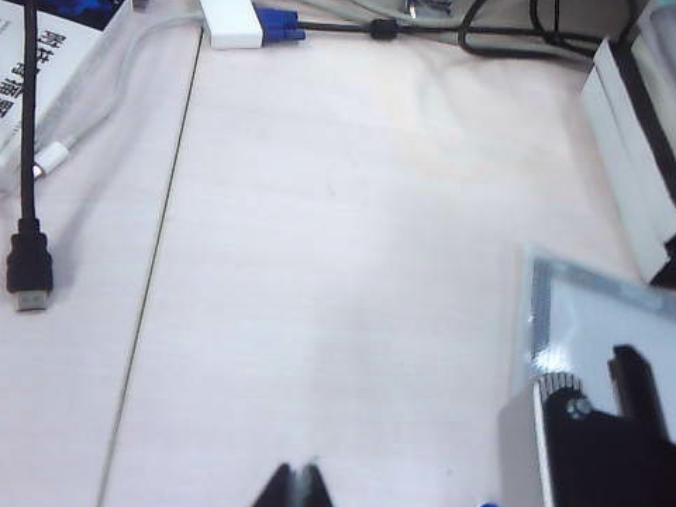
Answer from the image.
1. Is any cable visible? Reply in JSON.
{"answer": "yes"}
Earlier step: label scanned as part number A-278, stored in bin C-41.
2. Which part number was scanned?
A-278
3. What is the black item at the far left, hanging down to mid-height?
A cable with an HDMI connector
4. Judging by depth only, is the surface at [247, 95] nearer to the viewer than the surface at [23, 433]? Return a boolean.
False
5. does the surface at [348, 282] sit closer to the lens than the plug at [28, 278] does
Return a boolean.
False
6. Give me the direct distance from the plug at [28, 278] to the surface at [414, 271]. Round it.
~21 cm
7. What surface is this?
It is a pale, light-coloured tabletop with a thin dark seam running along it.
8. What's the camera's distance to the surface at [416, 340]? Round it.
~36 cm
